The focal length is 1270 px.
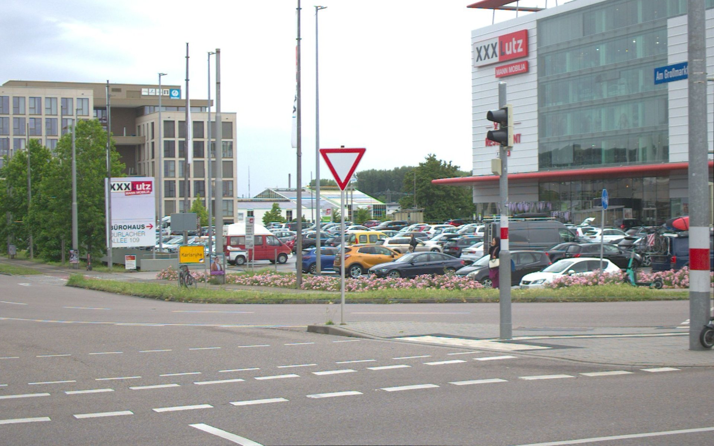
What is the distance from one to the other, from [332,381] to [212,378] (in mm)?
1656

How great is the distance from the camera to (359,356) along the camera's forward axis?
16.4 metres

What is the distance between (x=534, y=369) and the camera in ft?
44.8

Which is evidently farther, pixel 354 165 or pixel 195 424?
pixel 354 165

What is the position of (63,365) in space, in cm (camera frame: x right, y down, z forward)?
(-381, 192, 1667)

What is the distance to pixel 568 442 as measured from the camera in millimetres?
8926

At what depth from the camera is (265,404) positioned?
11.8m

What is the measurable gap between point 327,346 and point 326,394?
248 inches

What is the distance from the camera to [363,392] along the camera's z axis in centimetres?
1225

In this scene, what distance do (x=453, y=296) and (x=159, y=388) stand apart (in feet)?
66.1

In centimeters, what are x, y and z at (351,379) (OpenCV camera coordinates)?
(-3, 170, 1355)

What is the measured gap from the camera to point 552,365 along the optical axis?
1392 centimetres

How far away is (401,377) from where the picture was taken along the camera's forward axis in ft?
44.5

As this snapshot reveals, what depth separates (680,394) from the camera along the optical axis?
450 inches

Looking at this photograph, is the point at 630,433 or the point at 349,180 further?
the point at 349,180

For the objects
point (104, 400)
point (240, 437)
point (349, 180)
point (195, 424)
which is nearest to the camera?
point (240, 437)

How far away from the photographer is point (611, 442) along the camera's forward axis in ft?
29.6

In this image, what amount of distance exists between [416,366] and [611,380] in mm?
2845

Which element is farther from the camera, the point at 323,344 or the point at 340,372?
the point at 323,344

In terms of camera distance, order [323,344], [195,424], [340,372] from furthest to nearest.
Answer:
[323,344] → [340,372] → [195,424]

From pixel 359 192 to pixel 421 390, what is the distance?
32.0 feet

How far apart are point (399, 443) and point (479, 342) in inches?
348

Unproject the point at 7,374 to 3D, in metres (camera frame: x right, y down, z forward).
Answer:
(-4.22, 1.90, 15.53)
